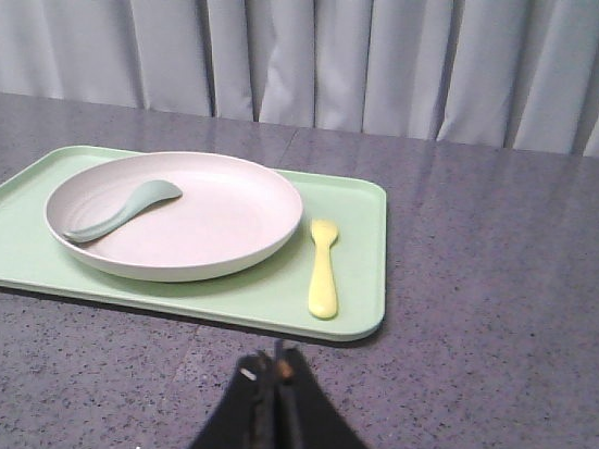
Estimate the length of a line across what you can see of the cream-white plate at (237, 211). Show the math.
True size ≈ 21.6 cm
Edges: (45, 216), (300, 216)
Apparent size = 300 - 45 = 255 px
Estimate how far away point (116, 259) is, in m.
0.45
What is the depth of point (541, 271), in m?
0.47
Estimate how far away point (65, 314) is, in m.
0.39
